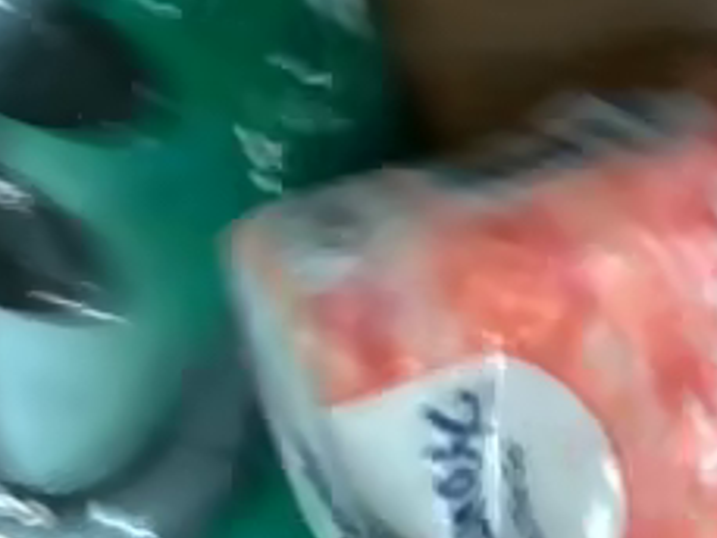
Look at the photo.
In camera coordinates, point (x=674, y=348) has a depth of 98 millimetres.
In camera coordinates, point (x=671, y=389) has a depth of 99 millimetres.
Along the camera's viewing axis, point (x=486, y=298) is 92 millimetres out.
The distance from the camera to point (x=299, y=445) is 108 millimetres.
